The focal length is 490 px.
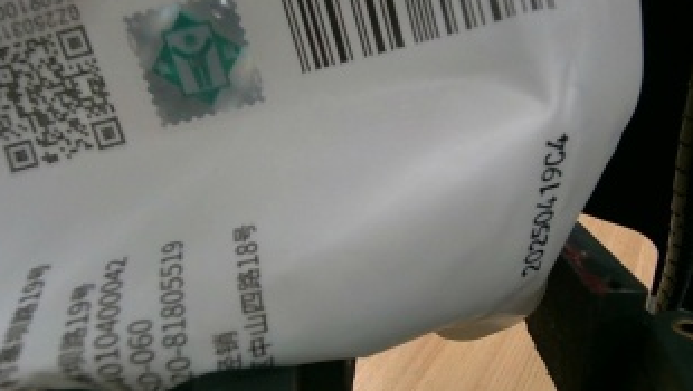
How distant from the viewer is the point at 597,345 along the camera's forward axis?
0.222 ft

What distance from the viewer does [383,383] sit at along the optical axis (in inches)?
9.02

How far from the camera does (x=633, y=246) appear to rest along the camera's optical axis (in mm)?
327

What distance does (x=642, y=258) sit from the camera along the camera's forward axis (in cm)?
31.5

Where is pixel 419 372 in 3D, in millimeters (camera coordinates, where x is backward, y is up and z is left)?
(-234, -88, -36)

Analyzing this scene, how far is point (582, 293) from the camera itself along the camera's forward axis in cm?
7.0

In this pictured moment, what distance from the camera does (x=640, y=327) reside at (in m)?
0.067

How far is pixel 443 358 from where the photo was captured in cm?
24.2

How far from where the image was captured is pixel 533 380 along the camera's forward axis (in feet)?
0.753

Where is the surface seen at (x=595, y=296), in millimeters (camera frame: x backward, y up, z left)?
(-67, -15, -36)

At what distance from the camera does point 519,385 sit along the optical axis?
227 mm
